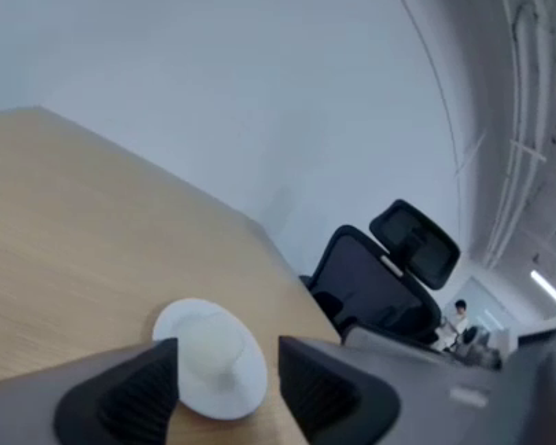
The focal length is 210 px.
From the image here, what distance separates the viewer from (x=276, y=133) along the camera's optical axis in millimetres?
800

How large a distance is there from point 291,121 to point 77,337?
88.9 centimetres

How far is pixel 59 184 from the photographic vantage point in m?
0.216

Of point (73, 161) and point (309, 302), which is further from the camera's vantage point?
point (309, 302)

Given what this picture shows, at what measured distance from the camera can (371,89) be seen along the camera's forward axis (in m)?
0.910

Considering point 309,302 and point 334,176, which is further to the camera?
point 334,176

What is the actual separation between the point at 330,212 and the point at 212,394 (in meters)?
1.064

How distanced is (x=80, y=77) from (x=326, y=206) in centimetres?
115.7

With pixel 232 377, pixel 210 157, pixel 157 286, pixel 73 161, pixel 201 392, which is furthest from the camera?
pixel 210 157

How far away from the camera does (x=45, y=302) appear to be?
10.2 cm

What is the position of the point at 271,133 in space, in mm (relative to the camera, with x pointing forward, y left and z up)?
(788, 16, 343)

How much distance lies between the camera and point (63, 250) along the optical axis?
154mm

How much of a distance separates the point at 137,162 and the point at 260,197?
508mm

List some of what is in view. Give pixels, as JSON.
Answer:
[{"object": "plate", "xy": [212, 361]}]

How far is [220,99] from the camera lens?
0.640 m

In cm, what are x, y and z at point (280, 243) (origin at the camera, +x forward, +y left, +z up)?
(107.9, -1.6, -10.9)

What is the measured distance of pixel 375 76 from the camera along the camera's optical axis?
88.6cm

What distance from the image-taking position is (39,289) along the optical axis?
0.103 meters
